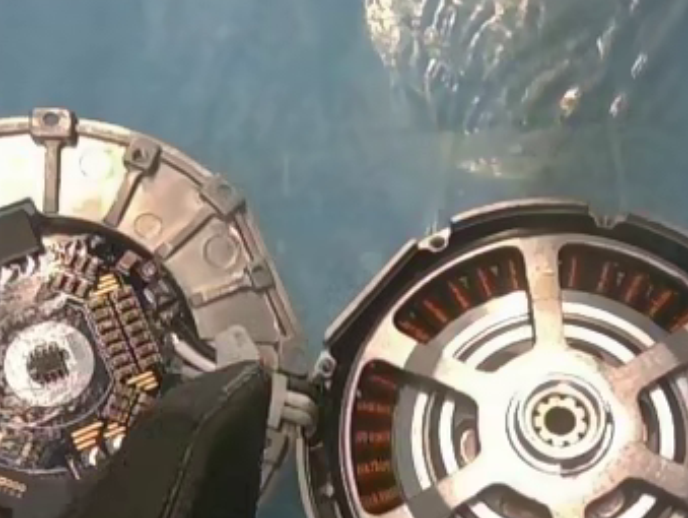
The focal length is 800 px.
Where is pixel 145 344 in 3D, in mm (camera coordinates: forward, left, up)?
(147, 36, -16)

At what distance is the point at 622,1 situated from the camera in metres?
0.23

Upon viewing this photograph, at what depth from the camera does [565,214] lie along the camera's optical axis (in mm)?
155

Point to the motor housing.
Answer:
(370,429)

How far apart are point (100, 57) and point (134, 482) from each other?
0.20m

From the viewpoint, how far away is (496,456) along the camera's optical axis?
0.465 feet

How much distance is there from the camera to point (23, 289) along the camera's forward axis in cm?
14.5

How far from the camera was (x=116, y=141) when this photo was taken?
151 mm

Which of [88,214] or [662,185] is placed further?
[662,185]

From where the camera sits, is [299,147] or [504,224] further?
[299,147]

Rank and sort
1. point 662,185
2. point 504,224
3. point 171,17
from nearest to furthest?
1. point 504,224
2. point 662,185
3. point 171,17

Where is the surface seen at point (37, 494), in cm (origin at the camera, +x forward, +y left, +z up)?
(13.8, 5.2, -4.0)

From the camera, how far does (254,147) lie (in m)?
0.23

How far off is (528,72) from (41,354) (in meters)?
0.15

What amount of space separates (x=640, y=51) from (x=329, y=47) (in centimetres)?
8.8

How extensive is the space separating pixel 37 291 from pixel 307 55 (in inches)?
4.81

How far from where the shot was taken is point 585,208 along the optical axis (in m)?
0.15

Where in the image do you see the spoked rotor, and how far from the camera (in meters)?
(565,425), 0.143 meters

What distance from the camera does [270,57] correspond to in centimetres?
24.1
